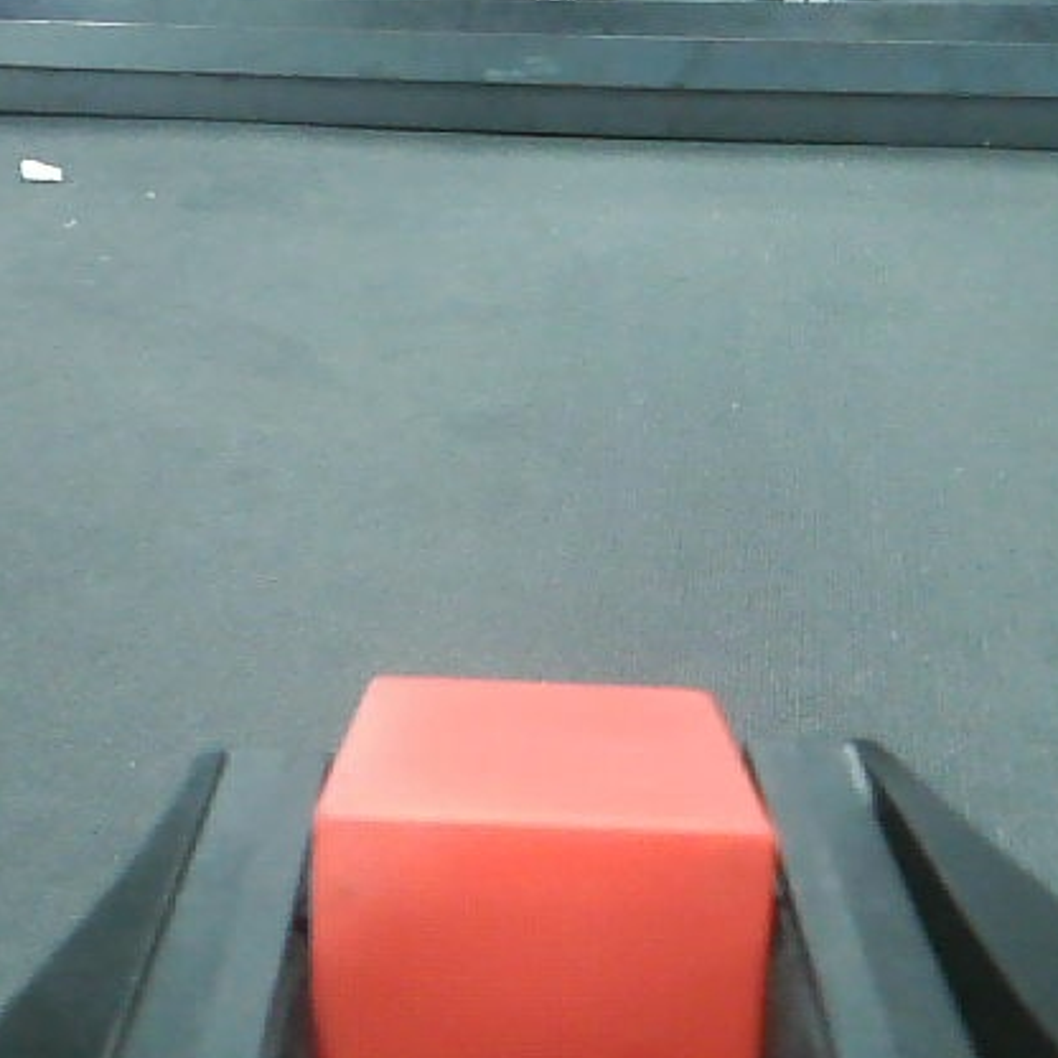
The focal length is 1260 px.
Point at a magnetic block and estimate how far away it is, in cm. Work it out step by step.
Location: (548, 858)
Edges: (311, 909), (771, 909)
Span in the image = 771 − 311 = 460 px
Physical span ≈ 3.4 cm
Depth = focal length × physical span ÷ span in the image = 1260 × 3.4 ÷ 460 = 9.3 cm
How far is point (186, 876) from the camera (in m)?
0.095
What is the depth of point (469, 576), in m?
0.539
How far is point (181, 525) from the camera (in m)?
0.575
